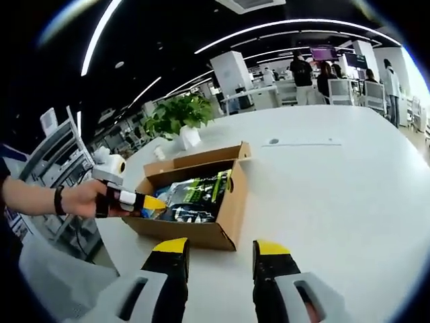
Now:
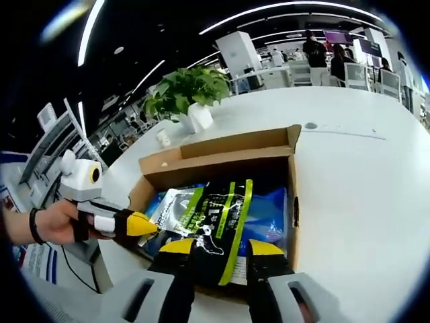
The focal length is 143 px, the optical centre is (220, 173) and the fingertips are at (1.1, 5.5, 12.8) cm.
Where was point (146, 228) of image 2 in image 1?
[158, 204]
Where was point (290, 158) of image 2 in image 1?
[235, 162]
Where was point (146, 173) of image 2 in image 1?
[148, 176]
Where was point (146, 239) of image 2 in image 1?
[158, 213]
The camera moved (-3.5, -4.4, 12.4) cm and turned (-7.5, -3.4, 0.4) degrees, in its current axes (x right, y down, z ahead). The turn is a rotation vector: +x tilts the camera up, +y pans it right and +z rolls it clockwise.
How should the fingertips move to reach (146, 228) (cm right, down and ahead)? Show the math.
Match in image 1: (158, 204)
Lens distortion: too large to triangulate
Depth ~ 17.3 cm
Right of the camera ~ -10.6 cm
Down from the camera ~ 7.8 cm
Offset = (right, down, depth) - fingertips = (-10.6, 7.8, 17.3) - (1.1, 5.5, 12.8) = (-11.7, 2.3, 4.5) cm
If I closed now, would that point be between the fingertips? no
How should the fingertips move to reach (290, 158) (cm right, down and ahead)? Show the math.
Match in image 1: (235, 162)
Lens distortion: too large to triangulate
Depth ~ 14.4 cm
Right of the camera ~ 7.7 cm
Down from the camera ~ -1.7 cm
Offset = (right, down, depth) - fingertips = (7.7, -1.7, 14.4) - (1.1, 5.5, 12.8) = (6.6, -7.2, 1.6) cm
If I closed now, would that point be between the fingertips? no
